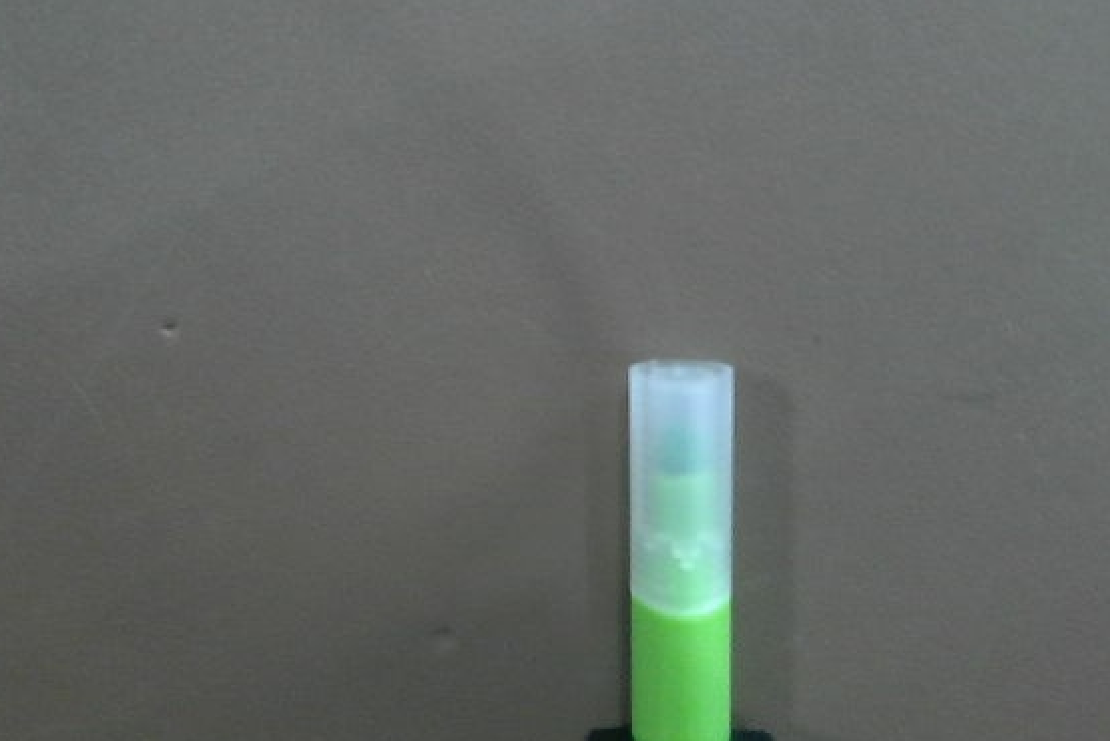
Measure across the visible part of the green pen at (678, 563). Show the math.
Actual size ≈ 1.5 cm
Edge pixels: (631, 563), (729, 563)
Size in the image = 729 - 631 = 98 px
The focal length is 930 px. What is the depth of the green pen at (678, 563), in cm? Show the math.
Depth = focal length × actual size / size in the image = 930 × 1.5 / 98 = 14.2 cm
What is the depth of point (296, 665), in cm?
15.2
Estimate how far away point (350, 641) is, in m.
0.15
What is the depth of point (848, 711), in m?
0.15
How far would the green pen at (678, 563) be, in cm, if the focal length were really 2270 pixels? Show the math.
Depth = focal length × actual size / size in the image = 2270 × 1.5 / 98 = 34.7 cm
